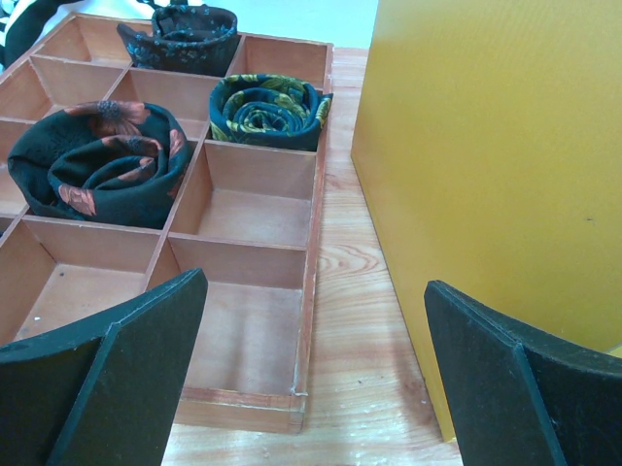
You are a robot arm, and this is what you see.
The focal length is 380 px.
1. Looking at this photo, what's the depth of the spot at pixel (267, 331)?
23.4 cm.
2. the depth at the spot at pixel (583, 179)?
10.7 cm.
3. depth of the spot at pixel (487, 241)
15.2 cm.
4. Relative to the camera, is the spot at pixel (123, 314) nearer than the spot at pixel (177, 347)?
Yes.
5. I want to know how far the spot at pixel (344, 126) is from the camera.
36.9 cm.
